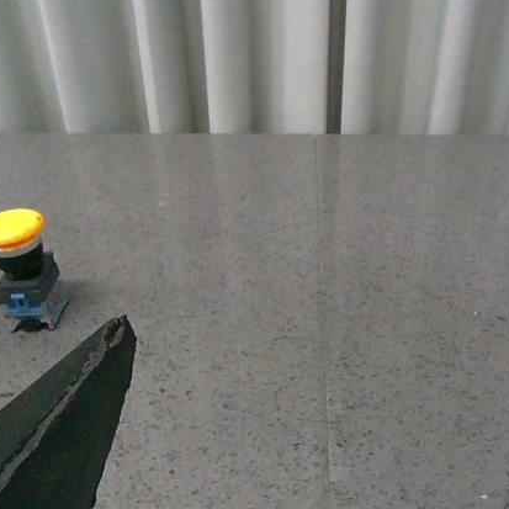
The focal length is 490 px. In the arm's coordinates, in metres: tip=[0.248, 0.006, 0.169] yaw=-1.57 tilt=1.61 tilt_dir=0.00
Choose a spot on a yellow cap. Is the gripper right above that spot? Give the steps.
Yellow cap: pixel (10, 228)
Spot straight below the gripper: below the picture
Gap right in the picture ≈ -0.171 m
Gap up in the picture ≈ 0.179 m
Picture right, in the arm's axes = (cos(yaw), sin(yaw)) = (cos(-1.57), sin(-1.57)) = (0.001, -1.000)
Picture up, in the arm's axes = (-sin(yaw), cos(yaw)) = (1.000, 0.001)
Move = gap right × picture right + gap up × picture up = -0.171 × (0.001, -1.000) + 0.179 × (1.000, 0.001) = (0.179, 0.171) m
Target = tip + move = (0.248, 0.006) + (0.179, 0.171) = (0.427, 0.177) m
Length of the move = √(0.179² + 0.171²) = 0.248 m
Lined up (within 0.02 m)? 0.248 ≥ 0.02, so no
